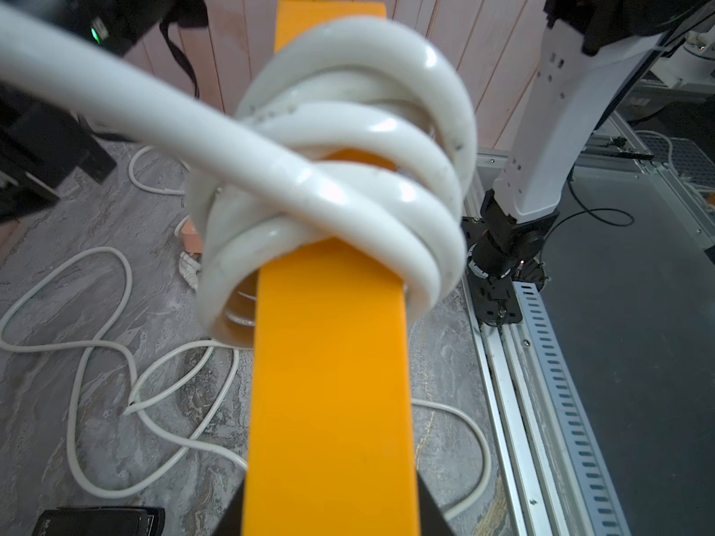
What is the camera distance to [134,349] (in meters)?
0.36

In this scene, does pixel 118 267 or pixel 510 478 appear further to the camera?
pixel 118 267

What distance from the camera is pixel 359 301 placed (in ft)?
0.20

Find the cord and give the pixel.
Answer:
[340,139]

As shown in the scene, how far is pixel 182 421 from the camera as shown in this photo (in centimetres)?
32.9

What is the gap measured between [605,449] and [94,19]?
23.49 inches

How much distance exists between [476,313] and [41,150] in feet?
1.59

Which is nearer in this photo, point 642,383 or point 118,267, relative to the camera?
point 118,267

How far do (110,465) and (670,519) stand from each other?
634 millimetres

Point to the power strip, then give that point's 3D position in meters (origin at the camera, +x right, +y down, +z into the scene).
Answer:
(327, 371), at (-0.006, 0.019, 0.057)

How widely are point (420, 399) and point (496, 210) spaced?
0.25 m

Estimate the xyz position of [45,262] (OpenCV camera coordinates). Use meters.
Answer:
(-0.459, -0.007, 0.399)

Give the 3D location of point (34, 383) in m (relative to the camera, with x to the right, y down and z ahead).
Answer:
(-0.386, 0.130, 0.320)

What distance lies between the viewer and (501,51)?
57.2cm

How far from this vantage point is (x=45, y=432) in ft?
0.98

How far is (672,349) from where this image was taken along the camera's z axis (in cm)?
50.4

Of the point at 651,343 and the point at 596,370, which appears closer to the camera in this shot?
the point at 596,370

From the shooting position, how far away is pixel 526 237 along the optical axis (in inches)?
16.26

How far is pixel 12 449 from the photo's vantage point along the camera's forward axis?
28.5 cm
